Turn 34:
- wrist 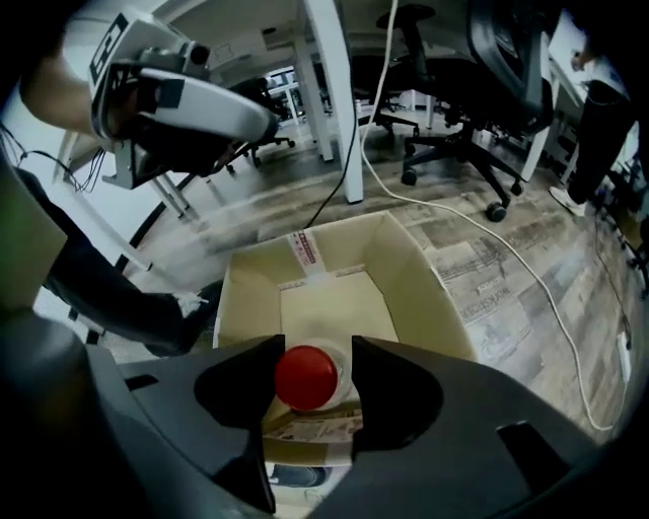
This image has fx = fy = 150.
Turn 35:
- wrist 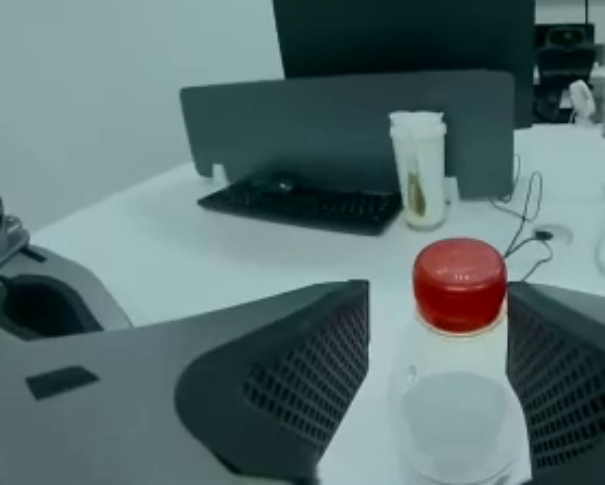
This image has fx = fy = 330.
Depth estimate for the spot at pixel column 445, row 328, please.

Its depth is about 4.2 inches.

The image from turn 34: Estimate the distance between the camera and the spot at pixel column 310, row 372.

2.9 inches from the camera.

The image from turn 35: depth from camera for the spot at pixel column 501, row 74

Roughly 16.0 inches.

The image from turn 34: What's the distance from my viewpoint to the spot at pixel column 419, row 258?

The camera is 7.3 inches from the spot at pixel column 419, row 258.

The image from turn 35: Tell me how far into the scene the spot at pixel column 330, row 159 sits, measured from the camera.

I'd estimate 26.5 inches.

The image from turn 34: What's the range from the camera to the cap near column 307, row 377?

Its depth is about 2.9 inches.

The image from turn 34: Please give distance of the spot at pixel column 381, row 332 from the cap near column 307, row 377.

9.3 inches

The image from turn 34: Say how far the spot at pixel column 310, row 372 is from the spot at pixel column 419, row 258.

approx 7.4 inches

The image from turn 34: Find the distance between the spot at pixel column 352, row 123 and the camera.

Depth: 12.5 inches.

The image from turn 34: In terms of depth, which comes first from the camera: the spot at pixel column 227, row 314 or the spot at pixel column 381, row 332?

The spot at pixel column 227, row 314 sits closer.

